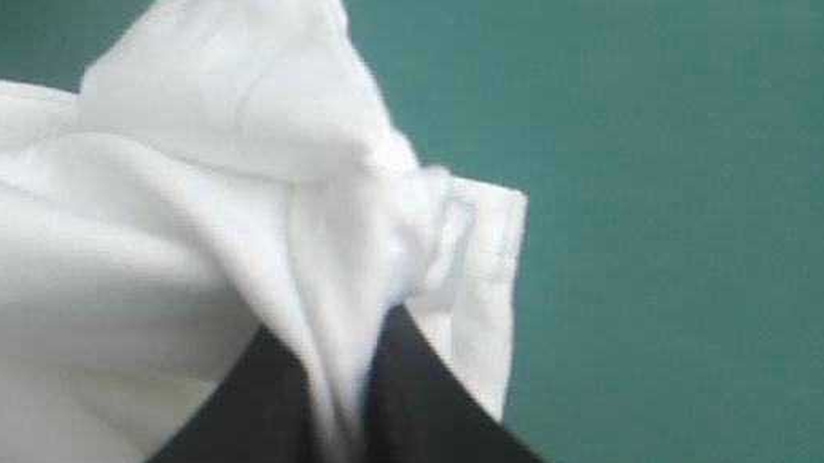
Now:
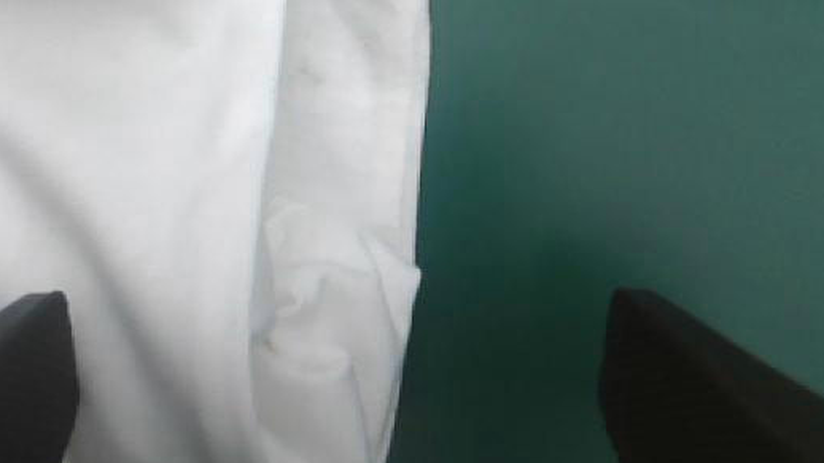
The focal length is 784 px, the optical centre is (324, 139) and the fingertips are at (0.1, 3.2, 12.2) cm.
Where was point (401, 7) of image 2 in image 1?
[495, 324]
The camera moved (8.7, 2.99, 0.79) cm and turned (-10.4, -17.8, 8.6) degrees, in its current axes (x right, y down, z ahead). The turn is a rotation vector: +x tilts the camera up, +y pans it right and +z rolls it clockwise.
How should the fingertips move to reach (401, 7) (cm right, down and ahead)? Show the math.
In image 1: (495, 324)
Lens distortion: small
Without the rotation = (495, 324) rotated by (10.4, 17.8, -8.6) degrees = (789, 142)
Disparity in x = 789 - 401 = 388 px
Pixels from centre = 789 - 324 = 465 px
Depth = (focal length * move right - pixels from centre * move ahead) / disparity = (784 * 8.7 - 465 * 0.79) / 388 = (6820.8 - 367.35) / 388 = 6453.45 / 388 = 16.6 cm
Right of the camera = (x - centre x) * depth / focal length = (401 - 324) * 16.6 / 784 = 1.6 cm
Down from the camera = (y - centre y) * depth / focal length = (7 - 139) * 16.6 / 784 = -2.8 cm
From the fingertips = (right, down, depth) - fingertips = (1.6, -2.8, 16.6) - (0.1, 3.2, 12.2) = (1.5, -6.0, 4.4) cm
Is that point where the fingertips would close? no
